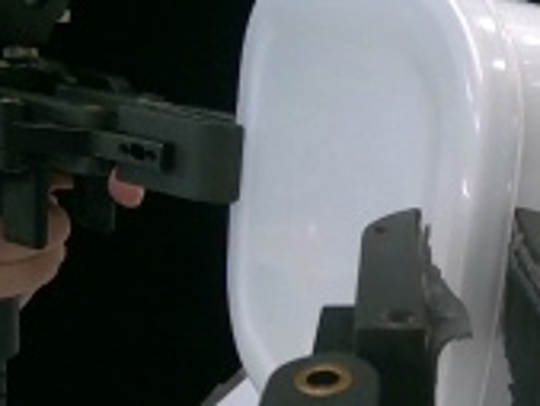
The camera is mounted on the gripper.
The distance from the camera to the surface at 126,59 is 1194 mm.
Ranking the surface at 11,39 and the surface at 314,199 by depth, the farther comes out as the surface at 11,39.
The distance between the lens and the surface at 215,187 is 217 mm.
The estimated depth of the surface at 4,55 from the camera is 261 mm.
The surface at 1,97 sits 230 mm from the camera.
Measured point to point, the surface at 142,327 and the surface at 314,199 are 1213 mm apart.
